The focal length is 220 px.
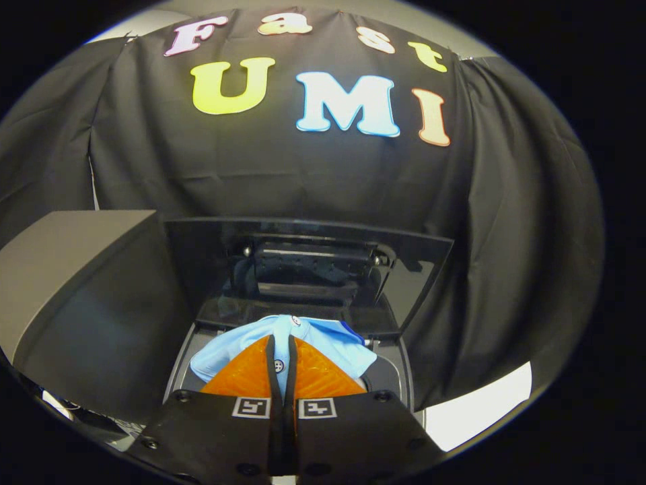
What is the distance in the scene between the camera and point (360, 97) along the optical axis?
59.5cm

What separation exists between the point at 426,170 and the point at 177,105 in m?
1.002

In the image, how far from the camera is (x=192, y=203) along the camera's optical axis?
741mm

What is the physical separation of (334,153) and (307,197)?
20.5 centimetres

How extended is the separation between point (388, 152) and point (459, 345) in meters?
0.831

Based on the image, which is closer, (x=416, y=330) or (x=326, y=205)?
(x=326, y=205)

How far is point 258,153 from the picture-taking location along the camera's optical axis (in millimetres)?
687

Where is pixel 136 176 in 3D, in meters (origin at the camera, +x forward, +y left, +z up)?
(0.617, 0.736, 0.331)

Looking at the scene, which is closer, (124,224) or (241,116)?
(124,224)

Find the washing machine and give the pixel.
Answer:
(396,367)

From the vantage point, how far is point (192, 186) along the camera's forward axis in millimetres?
713

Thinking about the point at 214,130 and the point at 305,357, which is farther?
the point at 214,130

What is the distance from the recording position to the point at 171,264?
25.8 centimetres

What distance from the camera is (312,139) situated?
0.671 m

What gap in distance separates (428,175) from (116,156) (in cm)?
127.0

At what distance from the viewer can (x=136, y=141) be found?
21.59 inches

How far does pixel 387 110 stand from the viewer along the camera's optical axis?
617mm

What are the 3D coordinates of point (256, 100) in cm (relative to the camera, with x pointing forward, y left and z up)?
(59.7, 20.4, 58.6)

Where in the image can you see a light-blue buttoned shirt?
(281, 336)
